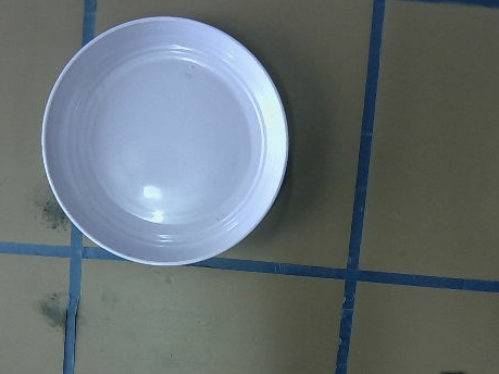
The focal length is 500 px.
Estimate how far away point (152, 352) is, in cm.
44.4
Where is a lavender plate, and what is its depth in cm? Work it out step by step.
Position in the image: (166, 139)
Edges: (165, 16), (165, 265)
Apparent size = 265 - 16 = 249 px
Actual size ≈ 20.0 cm
Depth = focal length × actual size / apparent size = 500 × 20.0 / 249 = 40.2 cm
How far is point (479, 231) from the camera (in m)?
0.432
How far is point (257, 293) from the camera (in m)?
0.439
